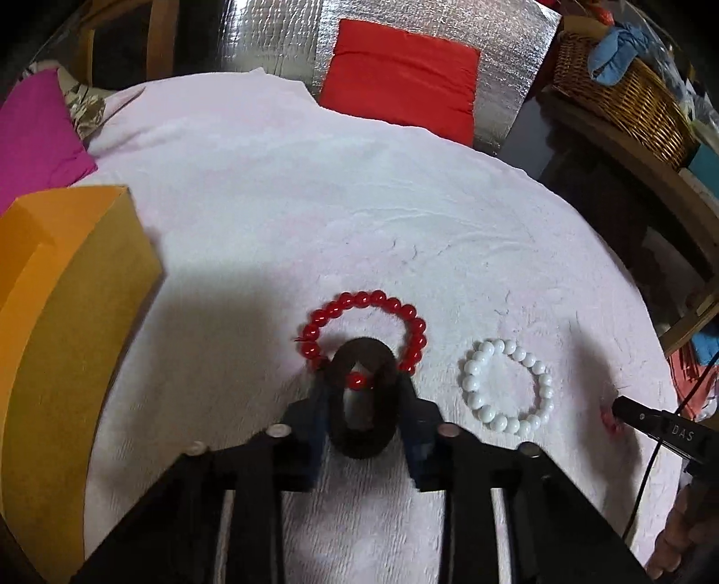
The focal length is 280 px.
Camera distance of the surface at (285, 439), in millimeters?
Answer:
75 mm, roughly.
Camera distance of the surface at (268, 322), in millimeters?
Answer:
143 mm, roughly.
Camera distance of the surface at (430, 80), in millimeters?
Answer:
504 mm, roughly.
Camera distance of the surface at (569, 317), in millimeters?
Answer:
203 mm, roughly.
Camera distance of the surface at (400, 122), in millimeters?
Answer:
524 mm, roughly.
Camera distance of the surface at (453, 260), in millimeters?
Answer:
201 mm, roughly.
